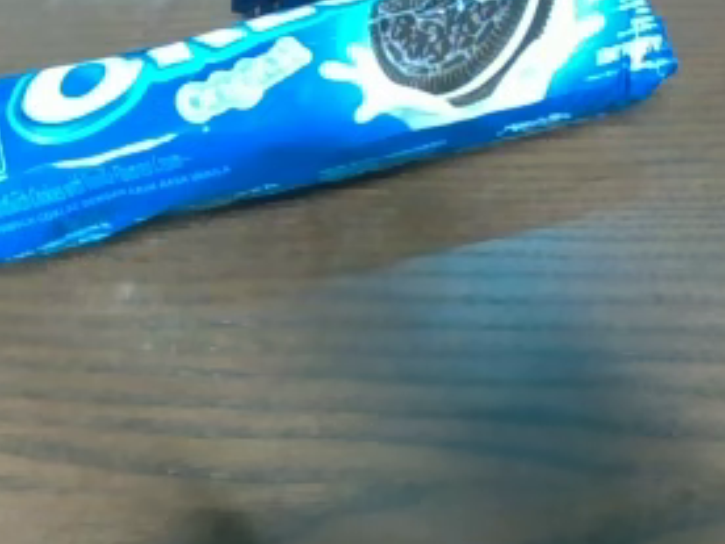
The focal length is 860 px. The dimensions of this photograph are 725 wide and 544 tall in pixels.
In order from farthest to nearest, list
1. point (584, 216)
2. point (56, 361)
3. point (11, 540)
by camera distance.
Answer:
point (584, 216)
point (56, 361)
point (11, 540)

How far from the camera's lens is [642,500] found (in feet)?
0.602

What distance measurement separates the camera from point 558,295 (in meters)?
0.209

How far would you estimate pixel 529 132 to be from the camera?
0.220m

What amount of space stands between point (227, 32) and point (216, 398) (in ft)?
0.280

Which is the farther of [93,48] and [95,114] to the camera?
[93,48]

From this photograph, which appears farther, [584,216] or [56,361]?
[584,216]

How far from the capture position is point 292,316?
0.678 feet

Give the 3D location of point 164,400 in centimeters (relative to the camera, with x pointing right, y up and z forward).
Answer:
(-4.7, -3.0, 19.6)

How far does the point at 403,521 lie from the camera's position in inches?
7.12

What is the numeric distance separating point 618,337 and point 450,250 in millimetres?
45

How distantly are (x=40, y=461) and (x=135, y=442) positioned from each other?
0.072 ft

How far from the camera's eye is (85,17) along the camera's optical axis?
0.857 feet

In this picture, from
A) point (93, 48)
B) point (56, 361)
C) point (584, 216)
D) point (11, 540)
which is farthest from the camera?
point (93, 48)

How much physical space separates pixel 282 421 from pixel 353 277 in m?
0.041

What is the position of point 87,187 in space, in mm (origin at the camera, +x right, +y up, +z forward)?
(-63, 19, 192)

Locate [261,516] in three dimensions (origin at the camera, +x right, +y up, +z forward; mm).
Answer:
(-22, -53, 181)

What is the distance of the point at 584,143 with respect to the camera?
23.3cm

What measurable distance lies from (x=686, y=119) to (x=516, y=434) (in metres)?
0.104

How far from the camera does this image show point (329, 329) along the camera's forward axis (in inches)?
8.07

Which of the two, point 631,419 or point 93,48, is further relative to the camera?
point 93,48

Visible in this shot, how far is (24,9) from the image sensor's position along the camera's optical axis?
0.264 metres

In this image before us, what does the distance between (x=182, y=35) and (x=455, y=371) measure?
0.134 meters
